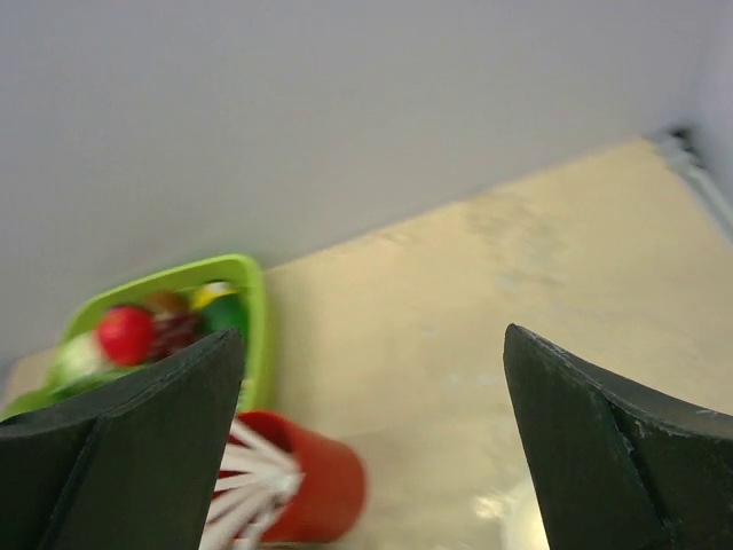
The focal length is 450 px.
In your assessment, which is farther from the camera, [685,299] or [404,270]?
[404,270]

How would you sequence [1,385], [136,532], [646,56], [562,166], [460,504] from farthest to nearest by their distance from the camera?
[1,385], [562,166], [646,56], [460,504], [136,532]

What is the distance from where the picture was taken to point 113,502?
76 mm

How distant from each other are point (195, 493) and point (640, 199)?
0.590 metres

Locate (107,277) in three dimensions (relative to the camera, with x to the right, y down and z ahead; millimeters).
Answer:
(-407, -6, 678)

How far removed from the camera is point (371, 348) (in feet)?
1.886

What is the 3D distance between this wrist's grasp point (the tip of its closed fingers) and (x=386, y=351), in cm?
42.3

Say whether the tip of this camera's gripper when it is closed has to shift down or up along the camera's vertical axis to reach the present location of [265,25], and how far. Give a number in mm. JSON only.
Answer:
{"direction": "up", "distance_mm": 257}

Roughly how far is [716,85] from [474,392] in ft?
1.461

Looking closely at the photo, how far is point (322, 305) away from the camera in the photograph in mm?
636

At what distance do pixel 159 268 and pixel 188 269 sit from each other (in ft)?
0.205

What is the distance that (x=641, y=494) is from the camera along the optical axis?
0.071 metres

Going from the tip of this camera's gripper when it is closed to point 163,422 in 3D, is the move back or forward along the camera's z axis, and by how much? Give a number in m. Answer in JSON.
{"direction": "back", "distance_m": 0.056}

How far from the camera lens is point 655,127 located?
57.9 centimetres

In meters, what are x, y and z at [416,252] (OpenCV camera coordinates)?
(0.056, -0.041, 0.624)

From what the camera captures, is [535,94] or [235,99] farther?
[535,94]

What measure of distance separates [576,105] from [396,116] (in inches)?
8.63

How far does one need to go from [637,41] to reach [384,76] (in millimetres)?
275

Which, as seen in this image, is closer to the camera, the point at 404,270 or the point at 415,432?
the point at 415,432

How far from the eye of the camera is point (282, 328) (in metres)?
0.642

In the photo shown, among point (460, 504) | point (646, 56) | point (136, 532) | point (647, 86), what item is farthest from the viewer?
point (647, 86)

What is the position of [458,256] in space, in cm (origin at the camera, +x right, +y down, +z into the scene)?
(11.0, -3.4, 59.7)

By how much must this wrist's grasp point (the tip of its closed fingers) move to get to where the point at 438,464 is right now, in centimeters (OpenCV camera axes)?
(6.8, 17.7, 33.1)

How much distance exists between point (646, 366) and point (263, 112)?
48.3cm

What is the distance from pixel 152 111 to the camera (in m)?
0.471

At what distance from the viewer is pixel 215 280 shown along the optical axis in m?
0.656

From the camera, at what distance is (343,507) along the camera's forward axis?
0.443 m
